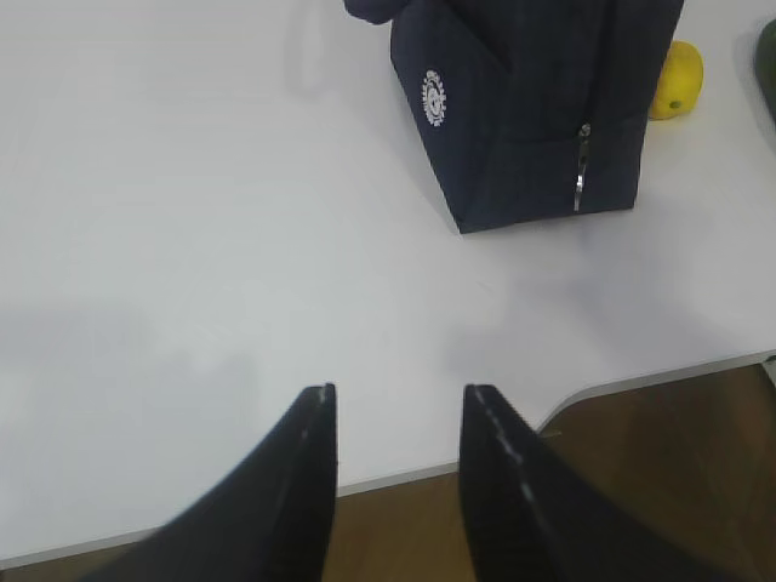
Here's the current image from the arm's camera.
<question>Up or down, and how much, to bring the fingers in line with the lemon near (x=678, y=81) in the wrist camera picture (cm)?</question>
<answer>4.6 up</answer>
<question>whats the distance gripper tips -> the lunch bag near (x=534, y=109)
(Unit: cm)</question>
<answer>25.2</answer>
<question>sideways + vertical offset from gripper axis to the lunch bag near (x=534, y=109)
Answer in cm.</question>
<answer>7.5 right, then 4.1 up</answer>
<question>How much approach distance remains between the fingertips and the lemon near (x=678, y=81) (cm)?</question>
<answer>37.5</answer>
